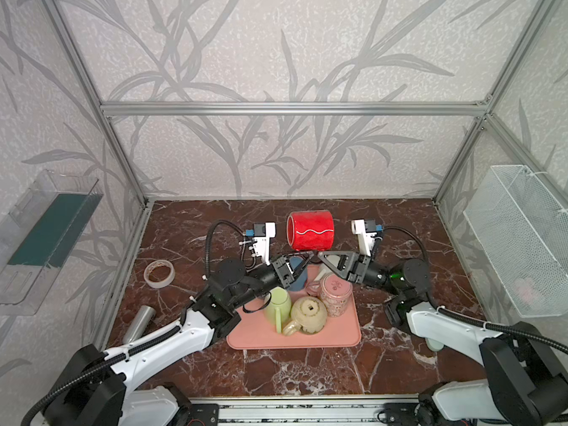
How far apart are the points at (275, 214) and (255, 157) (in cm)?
22.6
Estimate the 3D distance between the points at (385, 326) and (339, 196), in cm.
55.6
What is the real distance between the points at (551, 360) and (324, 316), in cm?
48.9
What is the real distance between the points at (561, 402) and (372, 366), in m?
0.448
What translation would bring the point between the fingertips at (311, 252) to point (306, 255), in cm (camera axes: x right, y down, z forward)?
-1.0, 0.6, -0.9
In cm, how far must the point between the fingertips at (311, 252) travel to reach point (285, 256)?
6.9
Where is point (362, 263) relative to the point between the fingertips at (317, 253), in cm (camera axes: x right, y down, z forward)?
8.9, 1.5, -4.8
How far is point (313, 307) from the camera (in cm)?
85.1
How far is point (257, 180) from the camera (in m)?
1.224
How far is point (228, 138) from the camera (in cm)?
107.6
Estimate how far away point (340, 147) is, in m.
1.114
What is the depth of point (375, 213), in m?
1.210
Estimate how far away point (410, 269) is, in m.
0.613
